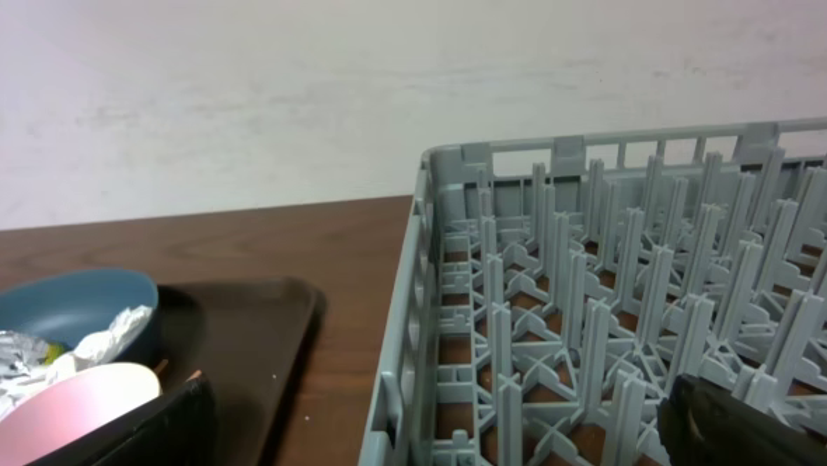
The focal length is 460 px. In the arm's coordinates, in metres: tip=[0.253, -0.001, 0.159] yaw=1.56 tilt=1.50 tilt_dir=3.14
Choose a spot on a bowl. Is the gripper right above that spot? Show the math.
Bowl: at (93, 397)
Going straight down, the gripper lands: below the image
Gap right in the image ≈ -0.194 m
Gap up in the image ≈ 0.104 m
Image right, in the arm's axes = (cos(yaw), sin(yaw)) = (cos(1.56), sin(1.56)) = (0.011, 1.000)
Image up, in the arm's axes = (-sin(yaw), cos(yaw)) = (-1.000, 0.011)
Move = gap right × image right + gap up × image up = -0.194 × (0.011, 1.000) + 0.104 × (-1.000, 0.011) = (-0.106, -0.193) m
Goal = tip + move = (0.253, -0.001) + (-0.106, -0.193) = (0.147, -0.194) m
Distance to move = √((-0.106)² + (-0.193)²) = 0.220 m
Lined up (within 0.02 m)? 0.220 ≥ 0.02, so no
